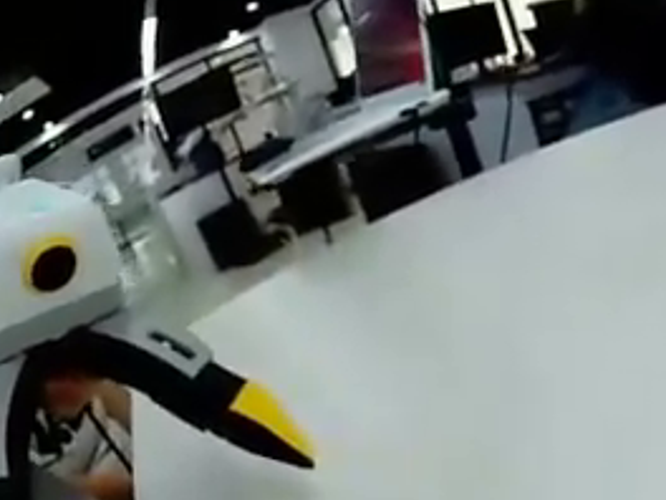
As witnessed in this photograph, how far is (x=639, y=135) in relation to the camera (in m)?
0.598

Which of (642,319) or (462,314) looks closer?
(642,319)

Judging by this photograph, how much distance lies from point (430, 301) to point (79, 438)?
25.83 inches

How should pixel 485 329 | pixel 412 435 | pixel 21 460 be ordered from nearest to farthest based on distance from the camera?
1. pixel 21 460
2. pixel 412 435
3. pixel 485 329

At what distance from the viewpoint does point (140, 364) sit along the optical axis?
24.2cm

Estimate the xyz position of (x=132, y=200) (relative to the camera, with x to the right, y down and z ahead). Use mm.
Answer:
(-1698, -467, 4287)

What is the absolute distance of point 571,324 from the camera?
10.95 inches

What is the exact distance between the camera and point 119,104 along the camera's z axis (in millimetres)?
4811

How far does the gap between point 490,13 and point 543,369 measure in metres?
2.617

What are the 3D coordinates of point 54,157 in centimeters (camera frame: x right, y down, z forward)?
(-275.2, -100.5, 469.1)

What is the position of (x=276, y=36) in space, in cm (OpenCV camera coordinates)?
(-63.1, -205.9, 488.0)

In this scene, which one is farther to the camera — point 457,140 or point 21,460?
point 457,140

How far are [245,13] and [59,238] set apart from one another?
521.9cm

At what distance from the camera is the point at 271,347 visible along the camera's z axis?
41.7 centimetres

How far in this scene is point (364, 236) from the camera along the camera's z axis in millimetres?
588

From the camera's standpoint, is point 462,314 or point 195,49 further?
point 195,49

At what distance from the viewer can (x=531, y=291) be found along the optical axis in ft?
1.082

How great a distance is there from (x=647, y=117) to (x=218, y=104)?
9.814 feet

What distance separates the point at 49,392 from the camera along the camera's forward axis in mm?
238

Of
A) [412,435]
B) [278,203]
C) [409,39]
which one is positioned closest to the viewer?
[412,435]

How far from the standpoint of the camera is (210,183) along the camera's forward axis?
11.650ft

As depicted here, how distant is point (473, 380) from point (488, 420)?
3.7 cm

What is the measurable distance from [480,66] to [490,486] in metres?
2.527
